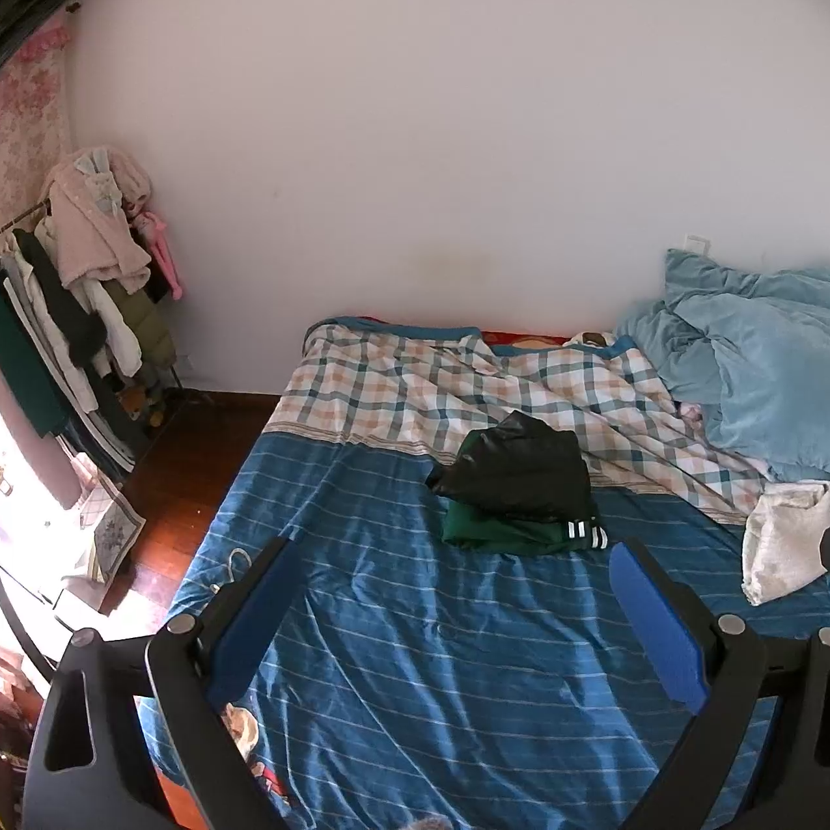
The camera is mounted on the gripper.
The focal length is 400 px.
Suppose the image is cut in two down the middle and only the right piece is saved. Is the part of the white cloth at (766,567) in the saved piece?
Yes
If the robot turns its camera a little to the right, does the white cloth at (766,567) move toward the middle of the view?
Yes
